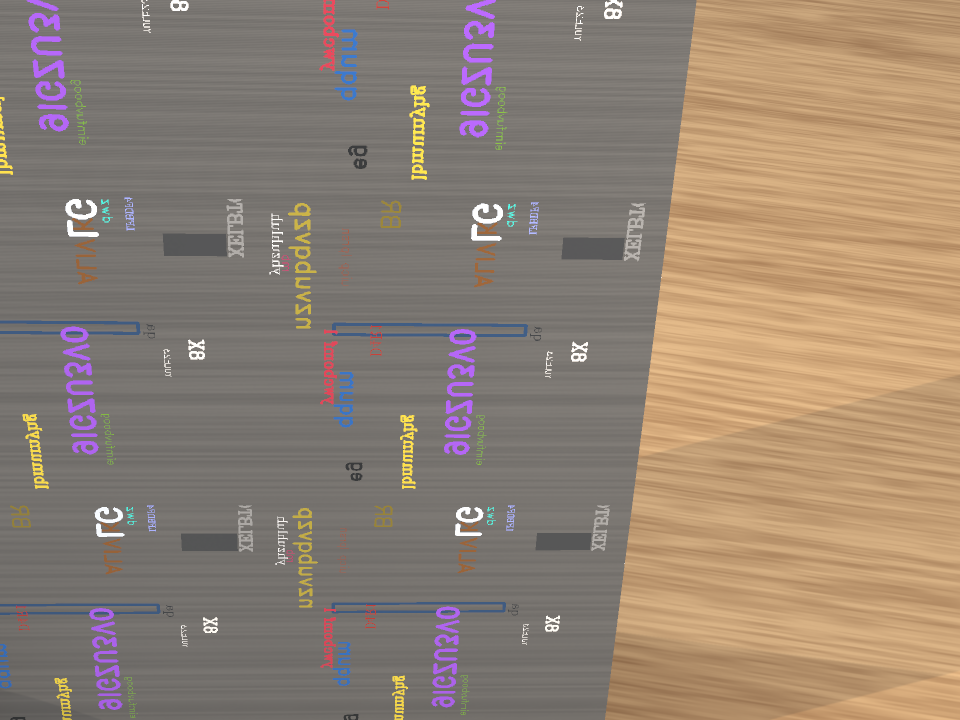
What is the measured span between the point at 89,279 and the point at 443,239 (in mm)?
82

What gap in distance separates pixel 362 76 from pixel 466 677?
0.617 ft

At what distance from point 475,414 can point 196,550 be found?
0.08 meters

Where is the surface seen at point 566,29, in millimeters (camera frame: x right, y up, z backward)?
(18, 71, -409)

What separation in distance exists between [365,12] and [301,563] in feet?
0.52

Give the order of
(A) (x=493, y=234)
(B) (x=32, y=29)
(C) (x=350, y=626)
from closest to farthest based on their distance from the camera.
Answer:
(B) (x=32, y=29) < (A) (x=493, y=234) < (C) (x=350, y=626)

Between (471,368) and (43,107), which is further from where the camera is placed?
(471,368)

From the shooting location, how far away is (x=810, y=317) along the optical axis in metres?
0.73

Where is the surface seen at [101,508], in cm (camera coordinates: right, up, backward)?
(-9.5, -3.7, -48.3)

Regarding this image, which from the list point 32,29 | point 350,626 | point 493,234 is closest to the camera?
point 32,29

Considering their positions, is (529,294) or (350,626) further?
(350,626)

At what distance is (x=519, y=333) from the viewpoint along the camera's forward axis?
0.46 metres

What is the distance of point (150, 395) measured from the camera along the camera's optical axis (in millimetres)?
462

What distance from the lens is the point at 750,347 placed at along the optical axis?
0.72m

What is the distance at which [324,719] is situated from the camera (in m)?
0.53

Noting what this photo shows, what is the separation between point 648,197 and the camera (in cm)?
43.6

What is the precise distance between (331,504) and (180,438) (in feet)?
0.14

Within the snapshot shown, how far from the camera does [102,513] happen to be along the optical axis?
1.587ft

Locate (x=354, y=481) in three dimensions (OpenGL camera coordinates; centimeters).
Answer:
(-3.2, -3.1, -48.2)

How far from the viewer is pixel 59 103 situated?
1.355ft

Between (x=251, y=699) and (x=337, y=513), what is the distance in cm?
7.2

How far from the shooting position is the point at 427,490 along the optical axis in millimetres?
485

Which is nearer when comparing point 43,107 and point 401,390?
point 43,107
